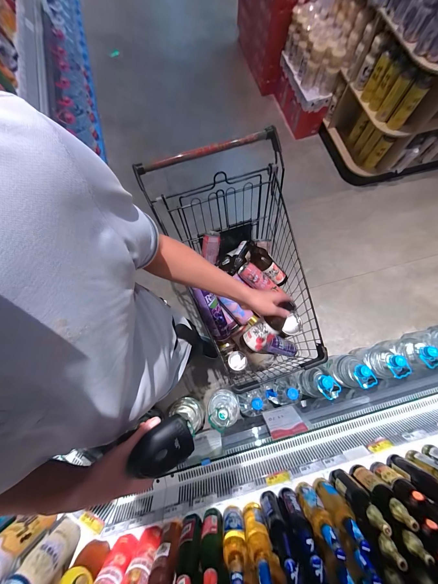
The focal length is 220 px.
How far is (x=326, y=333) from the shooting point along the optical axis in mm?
1443

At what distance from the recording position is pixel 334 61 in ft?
4.62

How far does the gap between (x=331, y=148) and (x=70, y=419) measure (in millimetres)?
2338

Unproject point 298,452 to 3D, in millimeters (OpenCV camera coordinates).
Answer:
(351, 709, 970)

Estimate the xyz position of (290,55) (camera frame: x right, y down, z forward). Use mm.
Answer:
(547, -1810, 1681)

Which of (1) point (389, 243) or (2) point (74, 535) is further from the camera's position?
(1) point (389, 243)

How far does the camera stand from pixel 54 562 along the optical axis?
729mm

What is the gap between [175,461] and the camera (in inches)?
12.67

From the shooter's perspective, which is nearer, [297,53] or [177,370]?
[177,370]

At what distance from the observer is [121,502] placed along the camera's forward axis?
3.173ft

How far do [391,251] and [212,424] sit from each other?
1728mm

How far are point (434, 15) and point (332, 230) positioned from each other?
40.18 inches

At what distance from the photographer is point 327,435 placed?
3.298ft

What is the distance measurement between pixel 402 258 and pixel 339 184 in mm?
750

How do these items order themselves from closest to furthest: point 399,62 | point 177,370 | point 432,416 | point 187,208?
point 177,370
point 187,208
point 432,416
point 399,62

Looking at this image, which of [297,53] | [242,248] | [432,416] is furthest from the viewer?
[297,53]

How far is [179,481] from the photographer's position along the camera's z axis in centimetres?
97.1

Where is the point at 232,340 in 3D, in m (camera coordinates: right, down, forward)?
(0.052, 0.194, 0.869)

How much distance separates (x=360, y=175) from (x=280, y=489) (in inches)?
82.26

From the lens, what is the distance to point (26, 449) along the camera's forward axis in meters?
0.22

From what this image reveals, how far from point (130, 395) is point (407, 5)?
2.02m

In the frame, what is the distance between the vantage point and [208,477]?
959 millimetres

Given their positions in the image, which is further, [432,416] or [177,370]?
[432,416]
